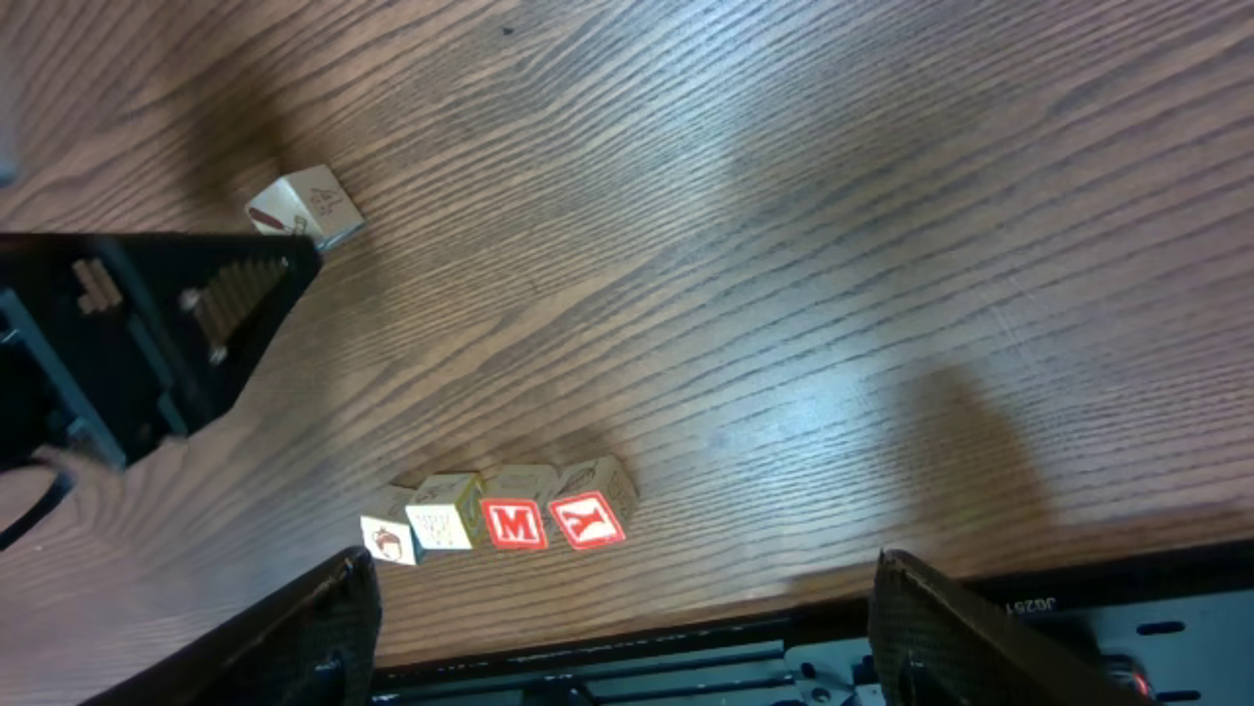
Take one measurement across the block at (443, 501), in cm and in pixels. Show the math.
Real size ≈ 3.9 cm
Edge pixels: (443, 473), (443, 548)
Size in pixels = 548 - 473 = 75 px
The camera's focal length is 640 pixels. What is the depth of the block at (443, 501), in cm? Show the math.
Distance = focal length × real size / size in pixels = 640 × 3.9 / 75 = 33.3 cm
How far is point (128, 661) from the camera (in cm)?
55.0
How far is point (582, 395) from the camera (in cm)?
30.9
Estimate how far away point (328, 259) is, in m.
0.311
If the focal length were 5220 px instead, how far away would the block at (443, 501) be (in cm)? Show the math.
Distance = focal length × real size / size in pixels = 5220 × 3.9 / 75 = 271.4 cm
